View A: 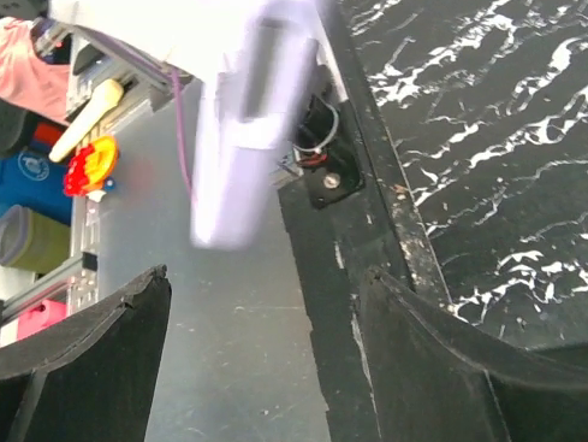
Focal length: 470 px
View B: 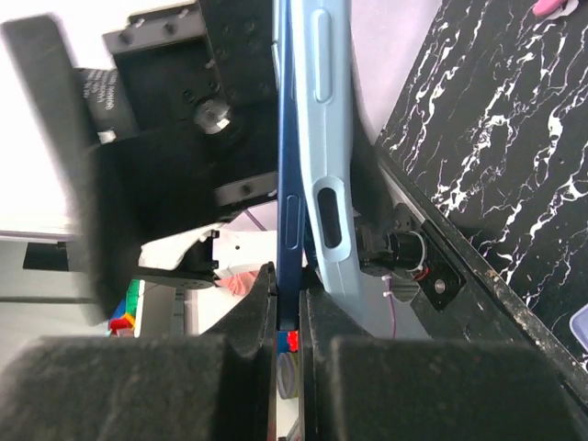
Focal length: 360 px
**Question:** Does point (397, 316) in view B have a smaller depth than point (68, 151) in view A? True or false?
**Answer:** true

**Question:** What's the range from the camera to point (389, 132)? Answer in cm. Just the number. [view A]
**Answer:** 53.5

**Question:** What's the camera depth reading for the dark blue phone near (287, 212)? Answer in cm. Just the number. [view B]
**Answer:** 10.5

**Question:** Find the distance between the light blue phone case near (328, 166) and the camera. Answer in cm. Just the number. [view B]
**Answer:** 9.3

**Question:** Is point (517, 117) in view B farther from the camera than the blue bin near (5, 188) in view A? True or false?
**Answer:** false

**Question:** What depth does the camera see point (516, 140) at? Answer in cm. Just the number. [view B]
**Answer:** 44.3

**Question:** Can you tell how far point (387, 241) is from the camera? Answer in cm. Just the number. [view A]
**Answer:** 49.6

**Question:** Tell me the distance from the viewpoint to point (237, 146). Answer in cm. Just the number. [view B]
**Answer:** 17.5

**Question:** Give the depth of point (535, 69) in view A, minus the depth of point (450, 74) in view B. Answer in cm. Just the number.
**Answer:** -9.8

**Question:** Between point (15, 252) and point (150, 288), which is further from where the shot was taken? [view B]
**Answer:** point (15, 252)

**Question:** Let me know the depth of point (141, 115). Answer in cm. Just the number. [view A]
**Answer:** 86.6

